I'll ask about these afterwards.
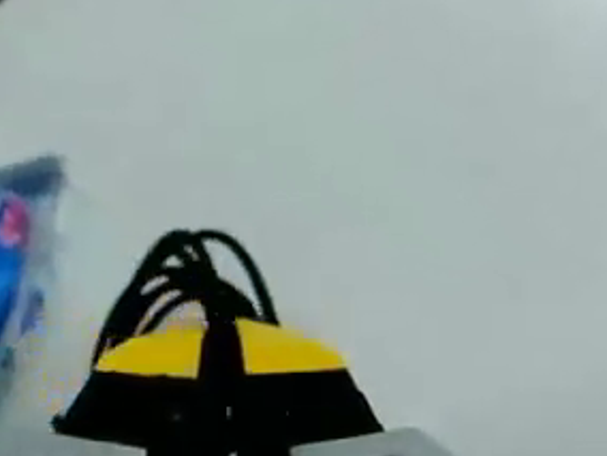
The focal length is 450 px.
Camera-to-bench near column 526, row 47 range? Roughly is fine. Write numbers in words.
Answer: twenty-five centimetres
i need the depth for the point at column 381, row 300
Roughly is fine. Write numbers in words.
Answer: nineteen centimetres
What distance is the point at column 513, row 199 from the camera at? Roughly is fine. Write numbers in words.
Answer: twenty centimetres
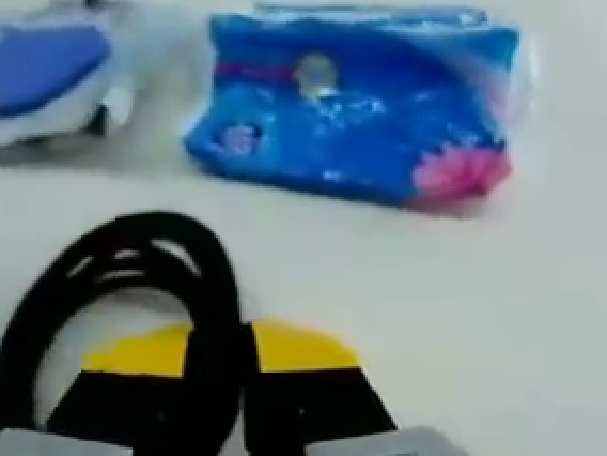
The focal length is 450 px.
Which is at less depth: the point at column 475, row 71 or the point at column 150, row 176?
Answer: the point at column 475, row 71
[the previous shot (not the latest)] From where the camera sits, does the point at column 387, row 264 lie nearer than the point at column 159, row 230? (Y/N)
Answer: Y
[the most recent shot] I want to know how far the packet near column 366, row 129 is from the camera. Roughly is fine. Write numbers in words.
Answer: seventeen centimetres
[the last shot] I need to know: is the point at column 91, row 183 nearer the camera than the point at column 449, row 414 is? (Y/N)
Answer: N
